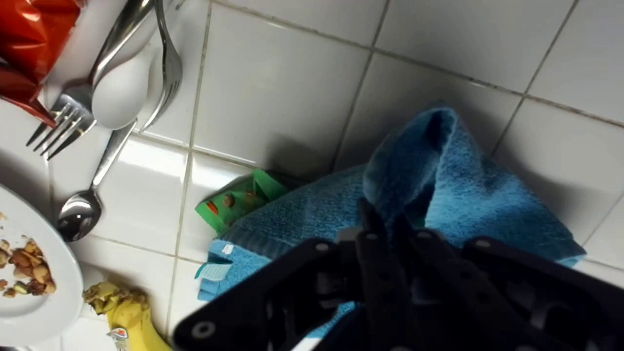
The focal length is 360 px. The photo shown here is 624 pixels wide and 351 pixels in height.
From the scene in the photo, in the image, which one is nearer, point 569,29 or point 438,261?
point 438,261

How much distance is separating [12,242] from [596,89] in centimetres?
48.3

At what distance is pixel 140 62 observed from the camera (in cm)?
25.0

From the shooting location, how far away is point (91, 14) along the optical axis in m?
0.242

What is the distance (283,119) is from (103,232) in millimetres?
200

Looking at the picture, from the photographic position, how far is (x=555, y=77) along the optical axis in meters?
0.241

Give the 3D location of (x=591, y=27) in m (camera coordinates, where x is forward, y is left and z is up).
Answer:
(0.227, -0.175, 0.096)

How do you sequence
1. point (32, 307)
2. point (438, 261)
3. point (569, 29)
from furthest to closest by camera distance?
point (32, 307) > point (569, 29) > point (438, 261)

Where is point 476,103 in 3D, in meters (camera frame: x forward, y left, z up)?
(0.252, -0.114, 0.052)

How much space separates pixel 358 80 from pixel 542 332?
0.203 m

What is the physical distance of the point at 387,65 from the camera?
0.245 meters

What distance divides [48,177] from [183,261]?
133mm

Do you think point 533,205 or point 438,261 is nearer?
point 438,261

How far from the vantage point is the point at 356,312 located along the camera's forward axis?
0.093 metres

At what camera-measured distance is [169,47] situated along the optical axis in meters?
0.232

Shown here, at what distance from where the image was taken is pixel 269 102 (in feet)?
0.858

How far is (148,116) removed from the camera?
26.4cm

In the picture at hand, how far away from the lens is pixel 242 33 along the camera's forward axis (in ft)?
0.793

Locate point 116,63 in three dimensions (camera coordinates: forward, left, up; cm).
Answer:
(25.2, 13.9, 8.1)

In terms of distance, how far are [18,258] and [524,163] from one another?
43.5 cm

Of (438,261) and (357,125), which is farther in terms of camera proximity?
(357,125)

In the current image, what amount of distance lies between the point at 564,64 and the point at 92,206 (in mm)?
372

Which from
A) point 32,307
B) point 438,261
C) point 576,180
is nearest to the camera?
point 438,261
